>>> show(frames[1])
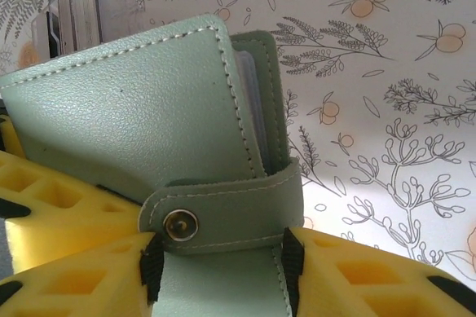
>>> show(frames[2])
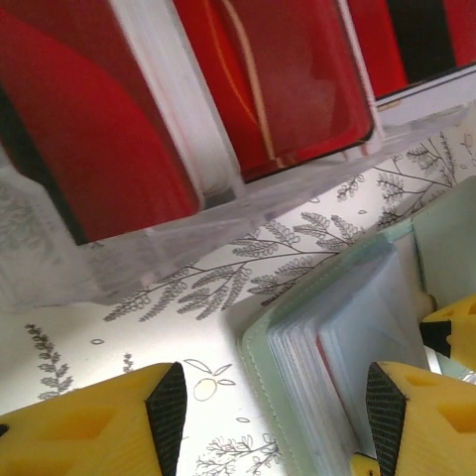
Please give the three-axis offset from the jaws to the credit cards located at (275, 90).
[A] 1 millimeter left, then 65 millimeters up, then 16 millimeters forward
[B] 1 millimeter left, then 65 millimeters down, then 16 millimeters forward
A
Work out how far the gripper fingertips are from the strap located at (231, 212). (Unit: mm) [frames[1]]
14 millimeters
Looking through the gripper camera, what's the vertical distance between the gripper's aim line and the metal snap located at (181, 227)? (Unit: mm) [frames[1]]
9 millimeters up
